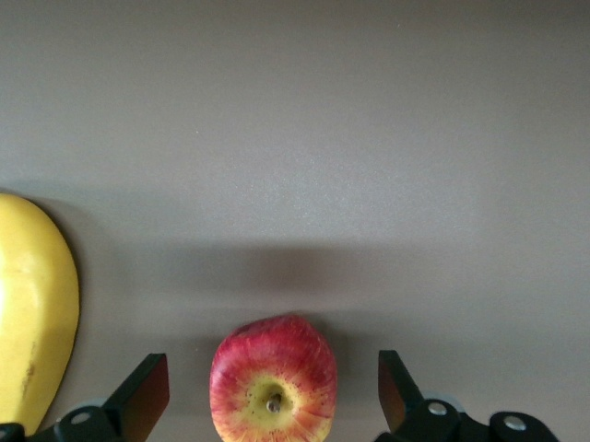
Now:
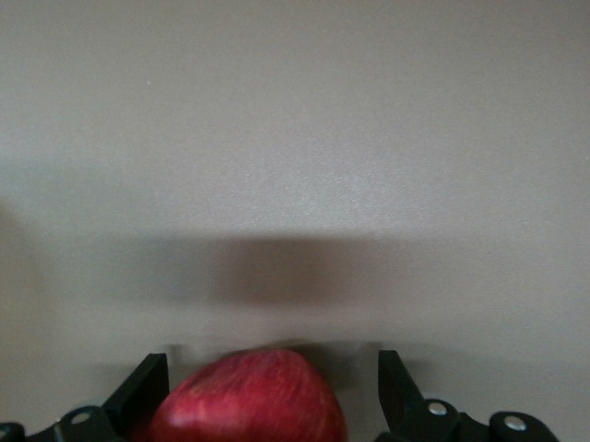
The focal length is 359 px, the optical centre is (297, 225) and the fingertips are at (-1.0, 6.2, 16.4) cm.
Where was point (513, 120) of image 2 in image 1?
[452, 157]
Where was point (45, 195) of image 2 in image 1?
[126, 212]
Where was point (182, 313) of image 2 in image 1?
[224, 295]
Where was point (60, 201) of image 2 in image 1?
[136, 216]
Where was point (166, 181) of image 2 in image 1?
[209, 201]
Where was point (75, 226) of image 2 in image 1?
[147, 234]
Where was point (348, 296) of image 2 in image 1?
[338, 281]
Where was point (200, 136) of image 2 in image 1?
[233, 169]
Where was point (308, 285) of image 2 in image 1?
[310, 274]
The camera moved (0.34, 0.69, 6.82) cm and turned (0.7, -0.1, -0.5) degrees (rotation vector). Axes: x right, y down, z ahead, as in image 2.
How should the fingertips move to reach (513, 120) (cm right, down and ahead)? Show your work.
Match in image 1: (452, 157)
Lens distortion: small
Corrected for the turn = (452, 157) rotated by (-0.7, 0.1, 0.5) degrees = (453, 163)
Disparity in x = 453 − 513 = -60 px
Pixels from centre = 453 − 297 = 156 px
Depth = (focal length × move right − pixels from centre × move ahead) / disparity = (359 × 0.34 − 156 × 6.82) / (-60) = (122.06 − 1063.92) / (-60) = -941.86 / (-60) = 15.7 cm
Right of the camera = (x − centre x) × depth / focal length = (513 − 297) × 15.7 / 359 = 9.4 cm
Down from the camera = (y − centre y) × depth / focal length = (120 − 225) × 15.7 / 359 = -4.6 cm
From the fingertips = (right, down, depth) − fingertips = (9.4, -4.6, 15.7) − (-1.0, 6.2, 16.4) = (10.4, -10.8, -0.7) cm
Between the fingers? no
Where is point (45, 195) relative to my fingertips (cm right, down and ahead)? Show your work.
Match in image 1: (126, 212)
Lens distortion: small
Corrected for the turn = (126, 212) rotated by (-0.7, 0.1, 0.5) degrees = (127, 215)
Disparity in x = 127 − 45 = 82 px
Pixels from centre = 127 − 297 = -170 px
Depth = (focal length × move right − pixels from centre × move ahead) / disparity = (359 × 0.34 − (-170) × 6.82) / 82 = (122.06 − (-1159.4)) / 82 = 1281.46 / 82 = 15.6 cm
Right of the camera = (x − centre x) × depth / focal length = (45 − 297) × 15.6 / 359 = -11.0 cm
Down from the camera = (y − centre y) × depth / focal length = (195 − 225) × 15.6 / 359 = -1.3 cm
From the fingertips = (right, down, depth) − fingertips = (-11.0, -1.3, 15.6) − (-1.0, 6.2, 16.4) = (-10.0, -7.5, -0.8) cm
Between the fingers? no
